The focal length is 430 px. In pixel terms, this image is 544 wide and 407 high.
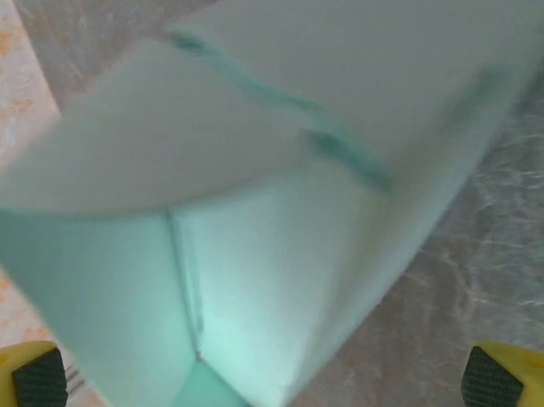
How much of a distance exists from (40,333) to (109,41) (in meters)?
0.526

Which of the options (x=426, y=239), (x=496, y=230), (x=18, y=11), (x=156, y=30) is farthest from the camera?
(x=18, y=11)

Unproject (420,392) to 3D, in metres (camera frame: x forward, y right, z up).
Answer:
(0.280, 0.095, -0.121)

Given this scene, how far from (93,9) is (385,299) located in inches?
10.44

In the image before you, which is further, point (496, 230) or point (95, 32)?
point (95, 32)

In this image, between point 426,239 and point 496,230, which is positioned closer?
point 496,230

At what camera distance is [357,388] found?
0.342m

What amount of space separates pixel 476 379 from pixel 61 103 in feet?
1.523

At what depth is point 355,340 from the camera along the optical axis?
11.79 inches

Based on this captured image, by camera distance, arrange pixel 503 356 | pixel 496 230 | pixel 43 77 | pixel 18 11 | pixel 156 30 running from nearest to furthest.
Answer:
pixel 503 356 → pixel 496 230 → pixel 156 30 → pixel 18 11 → pixel 43 77

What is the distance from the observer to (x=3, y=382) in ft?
0.238

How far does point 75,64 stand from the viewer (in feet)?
1.183

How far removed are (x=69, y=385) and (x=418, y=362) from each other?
696mm

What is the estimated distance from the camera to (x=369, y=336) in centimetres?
28.4

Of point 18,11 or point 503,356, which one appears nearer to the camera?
point 503,356

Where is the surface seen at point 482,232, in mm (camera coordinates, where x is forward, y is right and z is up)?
(176, 85, -12)

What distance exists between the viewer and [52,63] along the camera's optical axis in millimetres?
396

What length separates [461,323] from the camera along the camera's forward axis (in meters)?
0.216

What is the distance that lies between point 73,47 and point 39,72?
11.8 centimetres

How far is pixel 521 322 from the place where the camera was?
18.8cm

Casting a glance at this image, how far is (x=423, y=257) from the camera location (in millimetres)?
207

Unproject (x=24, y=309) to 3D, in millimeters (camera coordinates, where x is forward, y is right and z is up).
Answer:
(596, -346, -148)

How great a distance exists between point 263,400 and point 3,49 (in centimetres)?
41.2
